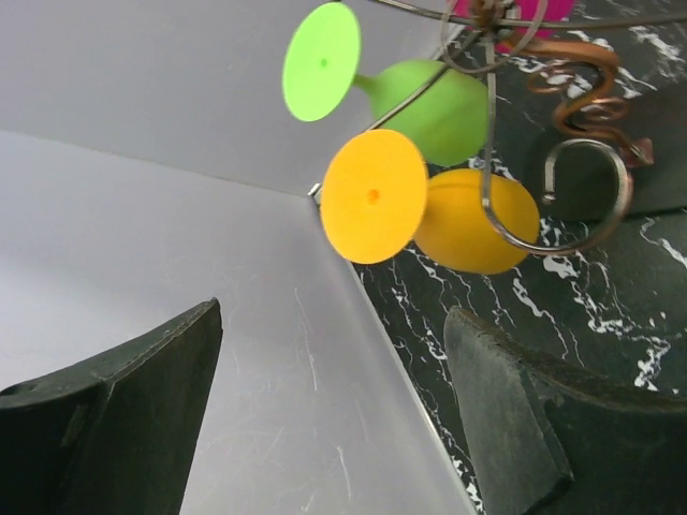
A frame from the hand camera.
Q: Going by depth from the camera, is the point at (259,413) the nearer one relative to the white side wall at (161,215)? Return a boolean.
A: true
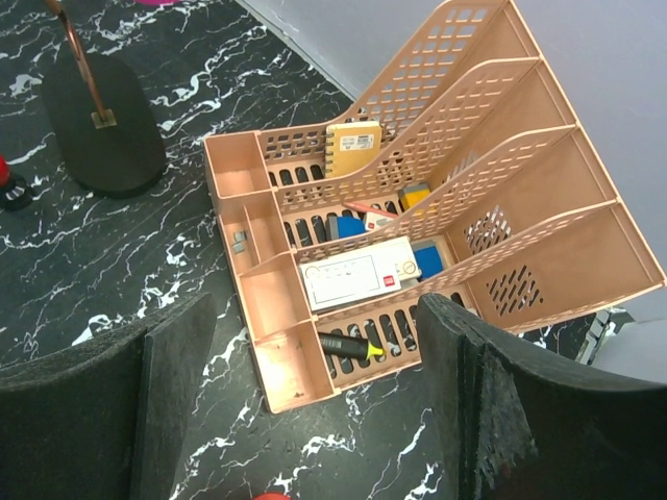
Q: Going by depth from the camera, is the point at (641,260) the nearer one relative to the peach file organiser at (417,208)? Return a boolean.
A: true
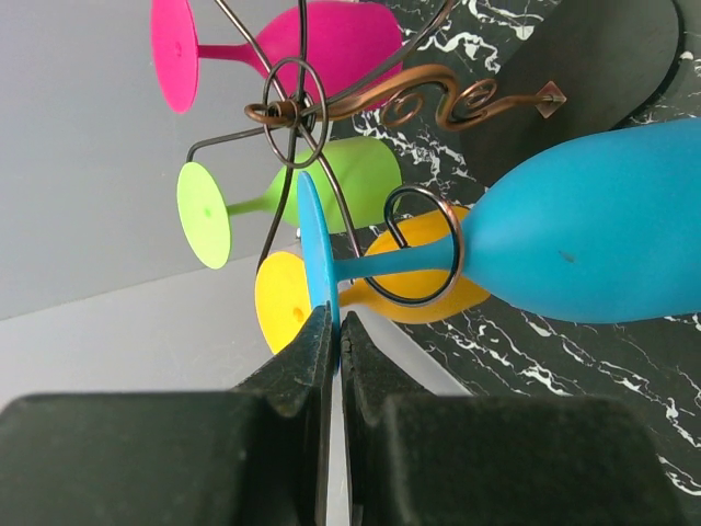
Q: Going by depth from the camera, is the point at (52,190) the nearer one relative to the point at (623,295)? Return a boolean.
A: false
